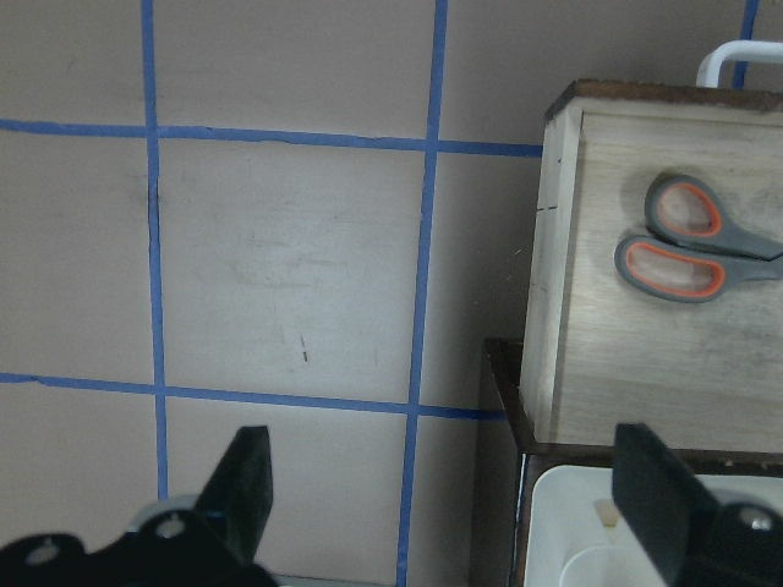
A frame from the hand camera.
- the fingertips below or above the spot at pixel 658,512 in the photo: above
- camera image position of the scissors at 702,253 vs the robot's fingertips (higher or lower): higher
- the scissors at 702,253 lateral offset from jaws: right by 17.4 cm
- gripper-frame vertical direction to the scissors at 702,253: up
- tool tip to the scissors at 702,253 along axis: 21.3 cm
